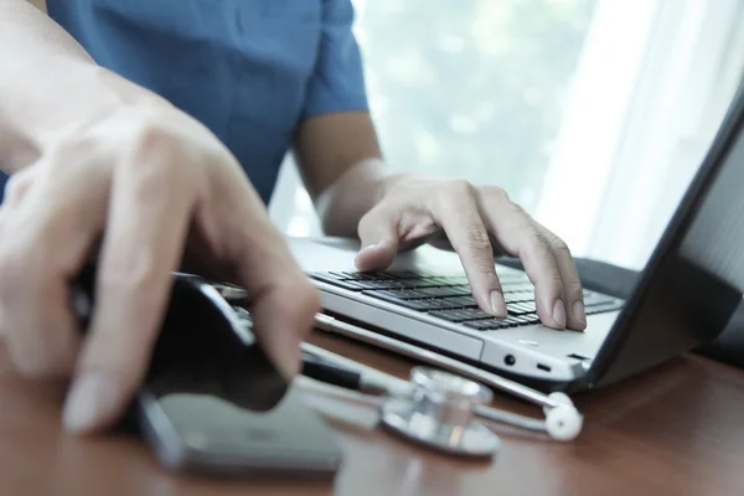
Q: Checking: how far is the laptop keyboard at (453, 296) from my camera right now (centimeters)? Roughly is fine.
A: 75
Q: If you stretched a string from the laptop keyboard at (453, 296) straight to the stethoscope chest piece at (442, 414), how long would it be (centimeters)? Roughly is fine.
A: 25
